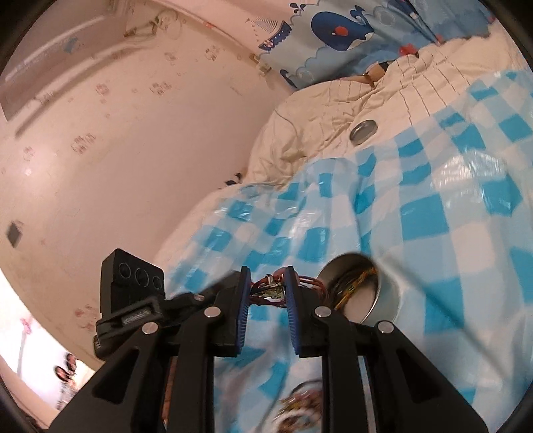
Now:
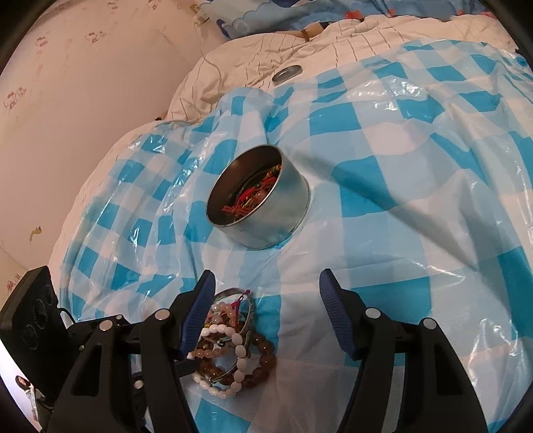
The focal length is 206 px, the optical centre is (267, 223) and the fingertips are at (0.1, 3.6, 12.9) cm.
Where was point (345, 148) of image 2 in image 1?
[435, 261]
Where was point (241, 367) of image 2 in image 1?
out of view
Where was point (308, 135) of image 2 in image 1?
[401, 239]
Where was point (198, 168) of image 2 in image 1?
[291, 252]
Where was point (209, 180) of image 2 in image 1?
[303, 267]
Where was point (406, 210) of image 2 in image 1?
[474, 335]
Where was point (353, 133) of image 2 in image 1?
[443, 242]
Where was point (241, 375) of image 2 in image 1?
out of view
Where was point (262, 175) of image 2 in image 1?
[355, 275]
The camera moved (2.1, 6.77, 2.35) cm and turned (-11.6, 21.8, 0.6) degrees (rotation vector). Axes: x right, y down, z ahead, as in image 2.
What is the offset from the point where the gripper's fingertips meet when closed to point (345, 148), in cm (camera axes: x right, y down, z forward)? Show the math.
In image 1: (435, 261)
Lens distortion: too large to triangulate
Depth by eye: about 16.7 cm
Right of the camera: about 7.0 cm
Down from the camera: about -6.7 cm
From the fingertips = (right, down, depth) - fingertips = (7.0, -6.7, 16.7) - (0.1, 3.6, 12.9) = (6.9, -10.3, 3.8) cm
Would closing now pinch that exact spot? no
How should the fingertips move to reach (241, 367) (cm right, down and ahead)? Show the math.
In image 1: out of view, so can't triangulate
Depth by eye: about 11.9 cm
Right of the camera: about -1.9 cm
Down from the camera: about 10.3 cm
From the fingertips = (right, down, depth) - fingertips = (-1.9, 10.3, 11.9) - (0.1, 3.6, 12.9) = (-2.0, 6.7, -1.0) cm
Would closing now pinch that exact spot? no
